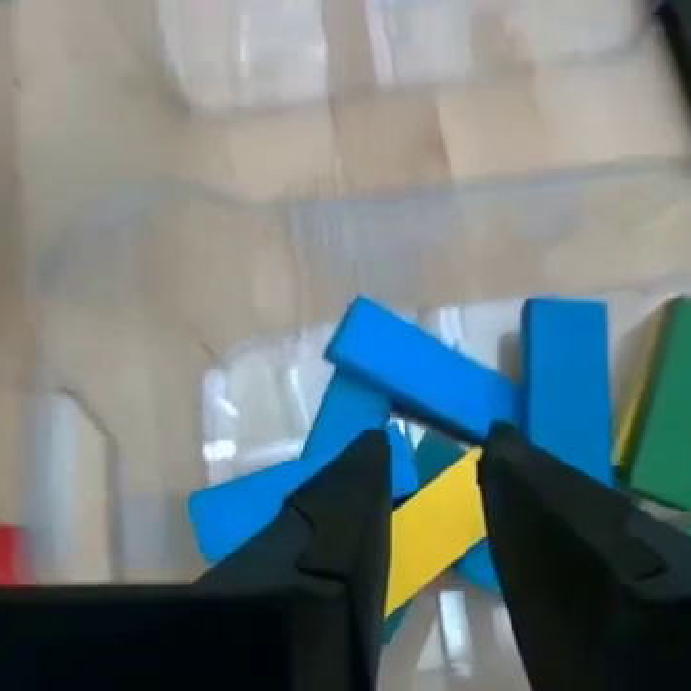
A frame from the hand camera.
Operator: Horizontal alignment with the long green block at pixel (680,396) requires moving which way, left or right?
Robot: right
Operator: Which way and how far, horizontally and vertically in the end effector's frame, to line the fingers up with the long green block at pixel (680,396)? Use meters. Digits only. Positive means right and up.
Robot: [0.098, -0.038]
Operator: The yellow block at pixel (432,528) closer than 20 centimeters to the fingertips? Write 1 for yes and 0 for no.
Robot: 1
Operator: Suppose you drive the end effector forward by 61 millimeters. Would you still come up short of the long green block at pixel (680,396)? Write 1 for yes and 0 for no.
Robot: 1
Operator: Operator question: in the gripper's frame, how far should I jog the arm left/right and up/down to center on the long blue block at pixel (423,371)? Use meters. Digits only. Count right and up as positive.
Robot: [0.006, -0.030]
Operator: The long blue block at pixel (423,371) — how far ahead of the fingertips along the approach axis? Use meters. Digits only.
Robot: 0.109
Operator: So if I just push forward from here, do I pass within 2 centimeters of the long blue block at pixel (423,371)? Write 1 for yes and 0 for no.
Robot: 0
